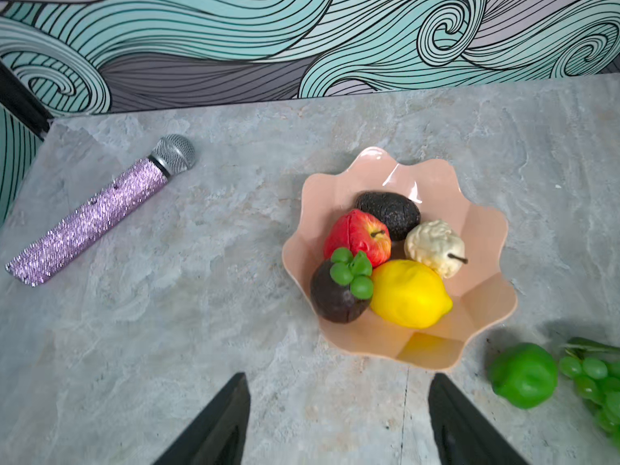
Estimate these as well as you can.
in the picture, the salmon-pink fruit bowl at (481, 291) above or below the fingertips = Above.
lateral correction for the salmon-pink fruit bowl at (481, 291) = Right.
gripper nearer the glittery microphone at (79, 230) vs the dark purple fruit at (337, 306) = The dark purple fruit.
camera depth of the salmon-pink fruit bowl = 30.1 cm.
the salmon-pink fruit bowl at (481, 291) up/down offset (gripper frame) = 10.5 cm down.
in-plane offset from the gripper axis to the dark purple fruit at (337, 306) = 0.1 cm right; 8.2 cm down.
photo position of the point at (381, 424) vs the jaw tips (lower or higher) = Lower.
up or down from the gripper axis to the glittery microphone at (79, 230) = Down.
